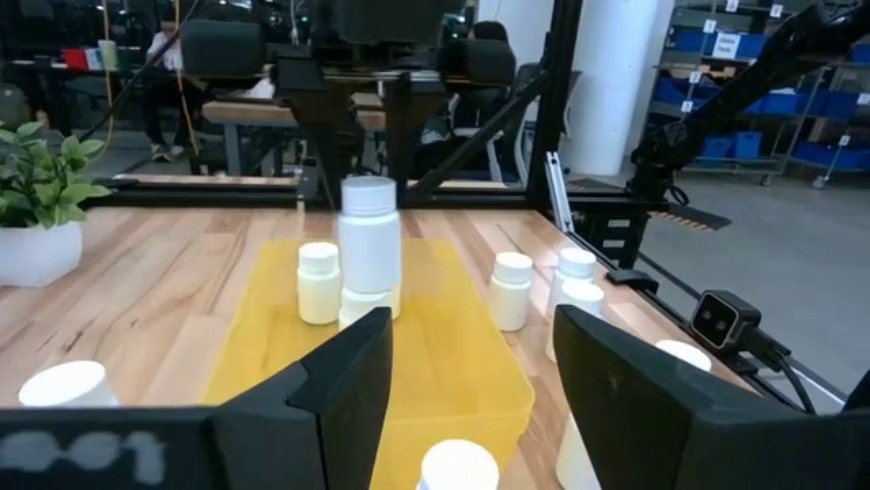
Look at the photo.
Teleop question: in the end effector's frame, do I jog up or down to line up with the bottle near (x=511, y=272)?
You'd move down.
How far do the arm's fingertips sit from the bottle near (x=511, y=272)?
Looks like 30.9 cm.
